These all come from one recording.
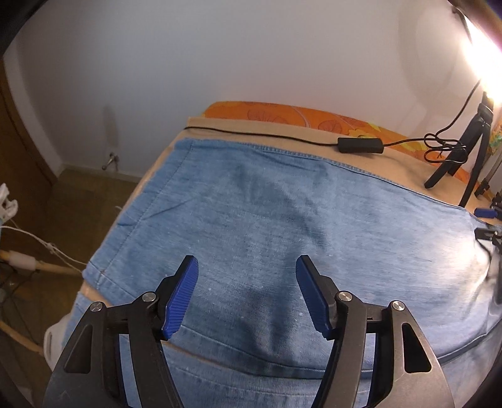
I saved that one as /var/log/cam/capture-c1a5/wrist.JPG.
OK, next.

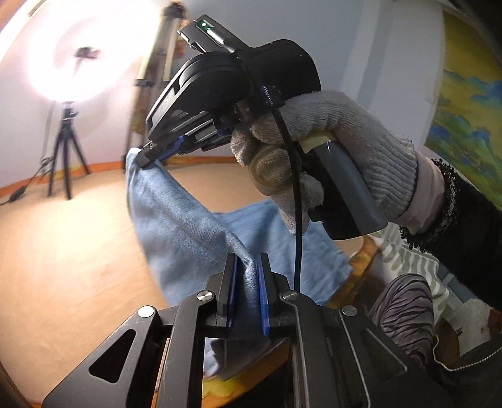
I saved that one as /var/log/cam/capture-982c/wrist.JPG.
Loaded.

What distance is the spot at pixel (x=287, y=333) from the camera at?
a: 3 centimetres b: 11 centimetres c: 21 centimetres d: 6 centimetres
d
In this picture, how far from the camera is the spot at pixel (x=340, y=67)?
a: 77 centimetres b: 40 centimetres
a
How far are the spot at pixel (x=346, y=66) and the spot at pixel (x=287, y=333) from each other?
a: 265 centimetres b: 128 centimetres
b
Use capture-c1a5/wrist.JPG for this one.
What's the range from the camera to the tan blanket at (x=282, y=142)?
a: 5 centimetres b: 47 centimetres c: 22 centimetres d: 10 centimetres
c
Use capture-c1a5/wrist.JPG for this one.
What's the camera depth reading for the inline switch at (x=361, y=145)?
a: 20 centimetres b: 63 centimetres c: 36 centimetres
a
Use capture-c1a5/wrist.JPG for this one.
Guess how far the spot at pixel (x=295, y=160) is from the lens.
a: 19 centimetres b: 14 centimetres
a
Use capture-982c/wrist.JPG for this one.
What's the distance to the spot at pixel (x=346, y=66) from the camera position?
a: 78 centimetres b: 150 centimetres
a
